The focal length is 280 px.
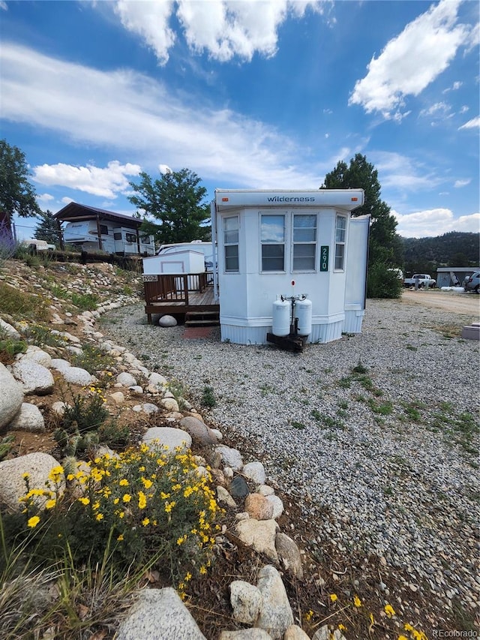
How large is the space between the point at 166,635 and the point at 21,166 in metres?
35.4

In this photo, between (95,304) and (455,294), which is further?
(455,294)

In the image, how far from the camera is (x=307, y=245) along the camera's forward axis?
6383mm

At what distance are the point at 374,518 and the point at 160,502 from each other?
1.81 meters

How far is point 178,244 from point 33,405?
1295cm

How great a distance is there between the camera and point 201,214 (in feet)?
70.5

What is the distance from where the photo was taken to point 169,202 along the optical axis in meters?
21.6

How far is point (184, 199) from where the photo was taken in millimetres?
21844

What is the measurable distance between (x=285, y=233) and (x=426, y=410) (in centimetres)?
430

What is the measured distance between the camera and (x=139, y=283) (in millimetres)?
15047

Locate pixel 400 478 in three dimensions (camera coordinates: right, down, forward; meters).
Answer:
(1.55, 1.53, 2.66)

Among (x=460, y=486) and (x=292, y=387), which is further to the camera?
(x=292, y=387)

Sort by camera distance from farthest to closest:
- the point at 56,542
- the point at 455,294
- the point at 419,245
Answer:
1. the point at 419,245
2. the point at 455,294
3. the point at 56,542

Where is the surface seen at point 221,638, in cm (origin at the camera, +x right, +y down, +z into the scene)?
(-8, 141, 122)

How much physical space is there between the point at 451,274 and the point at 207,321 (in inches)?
1612

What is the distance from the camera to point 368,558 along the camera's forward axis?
193 centimetres

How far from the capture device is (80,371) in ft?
10.5

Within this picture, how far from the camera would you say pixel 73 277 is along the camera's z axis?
11.1m

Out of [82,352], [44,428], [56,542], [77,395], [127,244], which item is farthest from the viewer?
[127,244]

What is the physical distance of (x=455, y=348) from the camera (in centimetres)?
643

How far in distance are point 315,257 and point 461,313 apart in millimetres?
8804

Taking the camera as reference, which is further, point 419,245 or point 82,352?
point 419,245

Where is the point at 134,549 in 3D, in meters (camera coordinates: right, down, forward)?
(-0.49, 1.07, 1.28)
